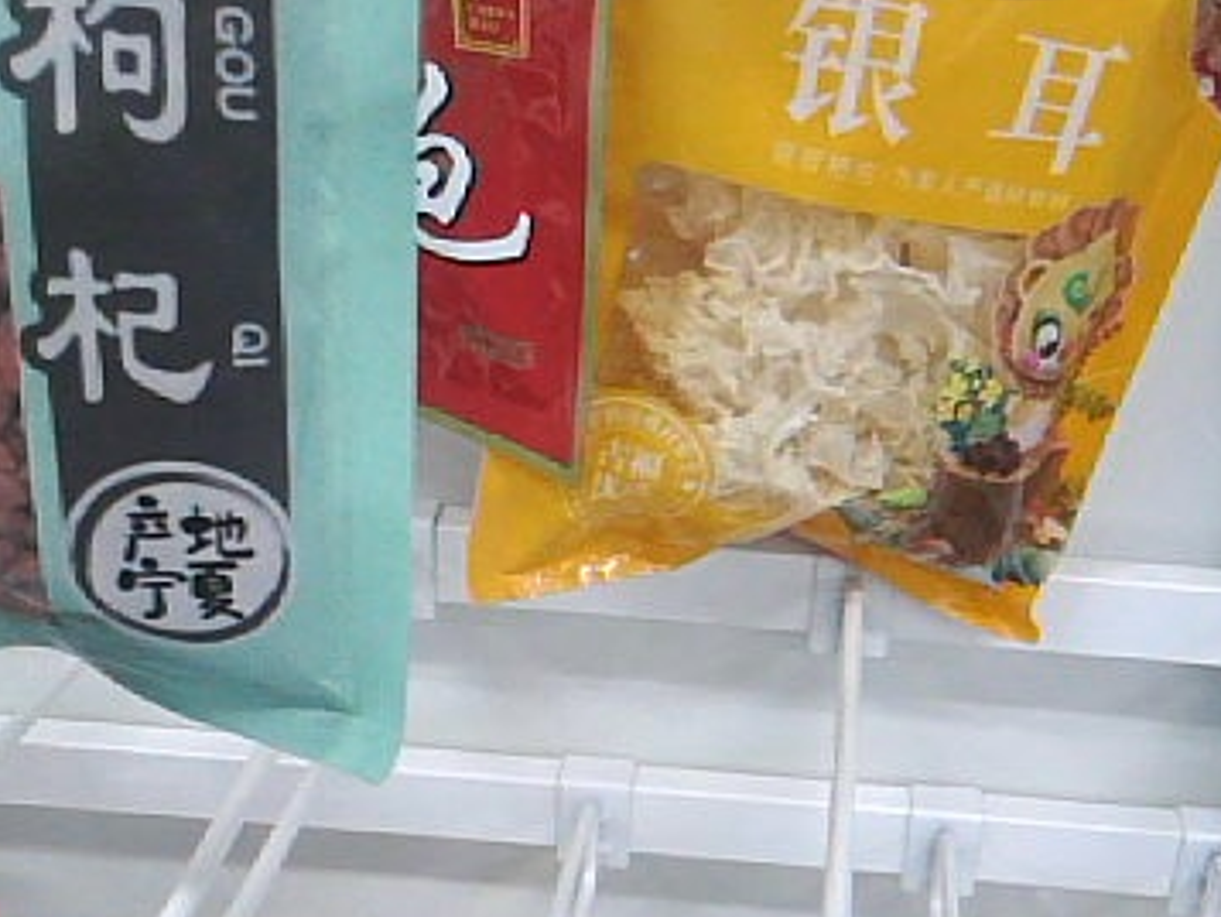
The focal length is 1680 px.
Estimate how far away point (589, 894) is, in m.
0.584
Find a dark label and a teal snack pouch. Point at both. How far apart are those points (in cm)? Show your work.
Dark label: at (135, 63), depth ~ 21.4 cm
Teal snack pouch: at (46, 323), depth ~ 22.7 cm
Gap in the image plane ~ 3.5 cm
Depth gap = 22.7 - 21.4 = 1.3 cm
Straight-line distance = sqrt(gap in the image plane**2 + depth gap**2) = sqrt(3.5**2 + 1.3**2) = 3.7 cm
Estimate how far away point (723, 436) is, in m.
0.448
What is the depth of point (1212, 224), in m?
0.495
